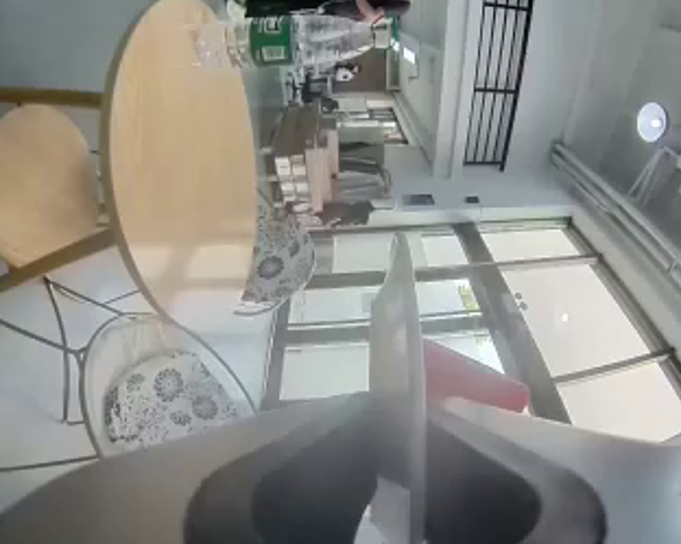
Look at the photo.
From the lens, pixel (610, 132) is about 392.3cm away.
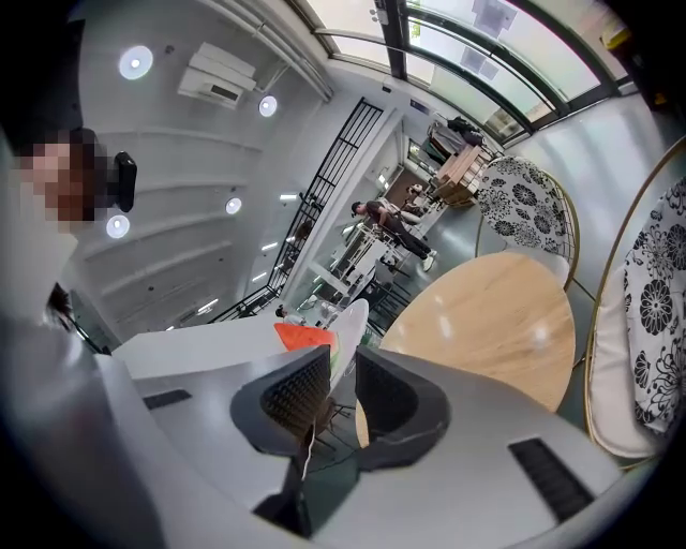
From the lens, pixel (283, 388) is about 6.2cm away.
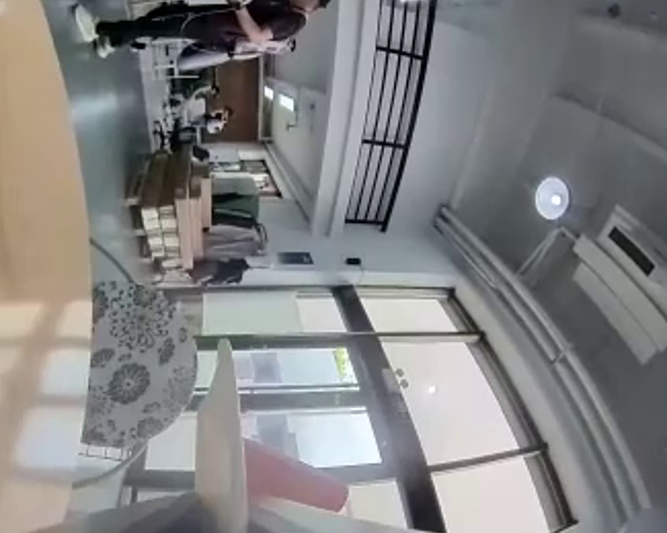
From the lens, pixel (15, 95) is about 15.1cm away.
